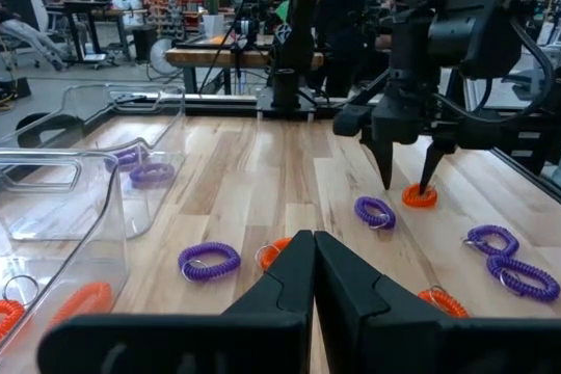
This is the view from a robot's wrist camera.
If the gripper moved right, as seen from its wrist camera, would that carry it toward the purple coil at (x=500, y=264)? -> Yes
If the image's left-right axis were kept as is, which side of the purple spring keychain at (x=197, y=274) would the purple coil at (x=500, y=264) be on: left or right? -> Right
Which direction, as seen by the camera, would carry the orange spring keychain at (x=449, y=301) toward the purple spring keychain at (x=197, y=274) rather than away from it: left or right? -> Left
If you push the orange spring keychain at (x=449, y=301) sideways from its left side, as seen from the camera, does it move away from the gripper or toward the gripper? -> Away from the gripper
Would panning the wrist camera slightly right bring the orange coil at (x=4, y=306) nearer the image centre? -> No
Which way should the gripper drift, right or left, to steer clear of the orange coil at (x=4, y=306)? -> Right
